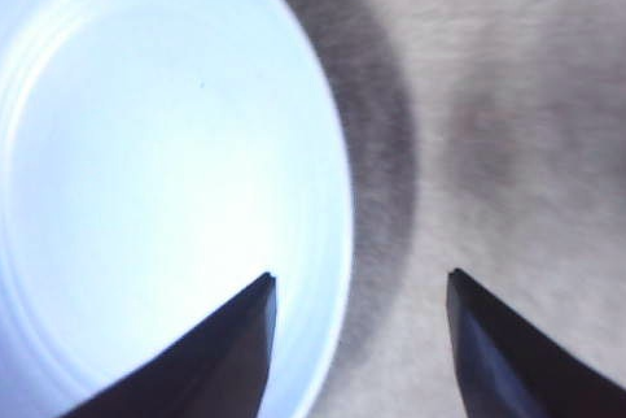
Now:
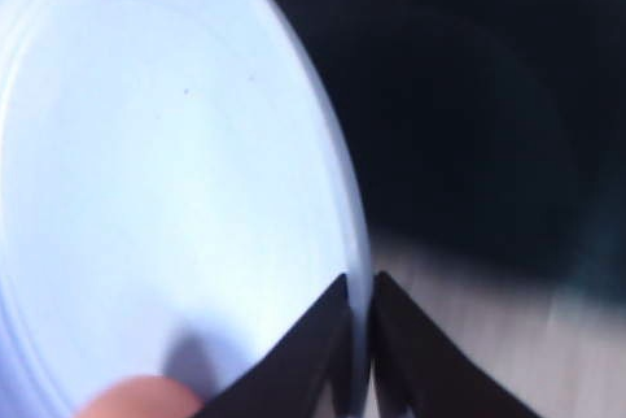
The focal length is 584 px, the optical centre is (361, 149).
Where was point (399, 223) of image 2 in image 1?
out of view
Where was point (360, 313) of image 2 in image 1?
on the gripper
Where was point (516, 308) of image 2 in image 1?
out of view
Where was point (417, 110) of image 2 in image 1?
out of view
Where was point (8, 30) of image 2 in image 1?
out of view
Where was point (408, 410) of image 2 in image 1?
on the gripper
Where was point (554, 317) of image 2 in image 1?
out of view
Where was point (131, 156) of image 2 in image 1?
out of view
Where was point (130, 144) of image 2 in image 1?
out of view
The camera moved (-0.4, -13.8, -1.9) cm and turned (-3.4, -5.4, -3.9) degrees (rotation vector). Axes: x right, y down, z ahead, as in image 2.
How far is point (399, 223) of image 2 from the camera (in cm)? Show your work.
In image 1: out of view, so can't triangulate
Depth ≈ 19.4 cm
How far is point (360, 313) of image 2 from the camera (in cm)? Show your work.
In image 1: it moves with the camera, so can't triangulate
Depth ≈ 10.6 cm
